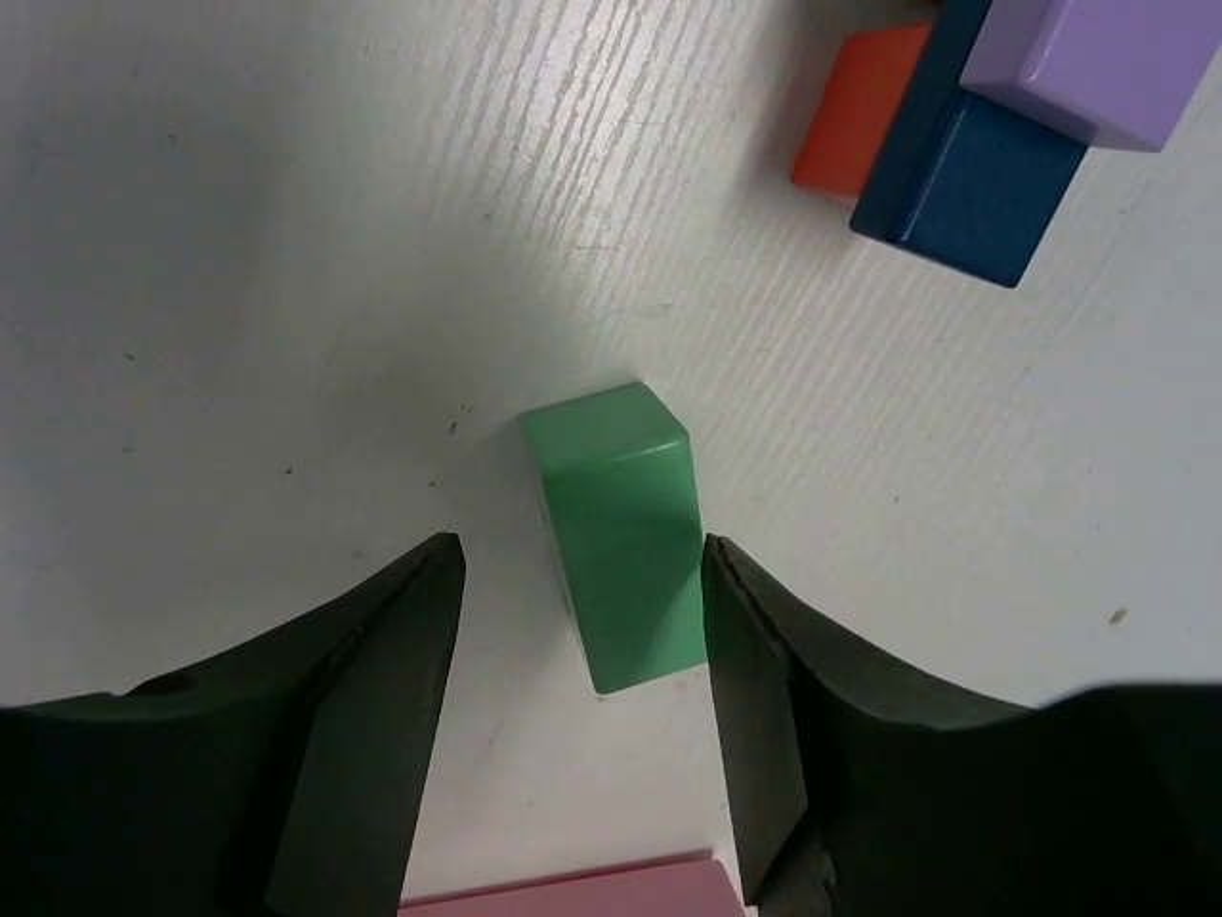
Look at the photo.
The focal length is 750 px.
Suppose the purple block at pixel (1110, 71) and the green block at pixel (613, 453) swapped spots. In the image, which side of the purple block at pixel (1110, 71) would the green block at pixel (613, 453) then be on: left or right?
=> right
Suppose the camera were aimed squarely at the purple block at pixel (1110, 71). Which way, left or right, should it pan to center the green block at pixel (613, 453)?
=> left
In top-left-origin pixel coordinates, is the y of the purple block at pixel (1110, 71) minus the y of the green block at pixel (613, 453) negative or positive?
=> negative
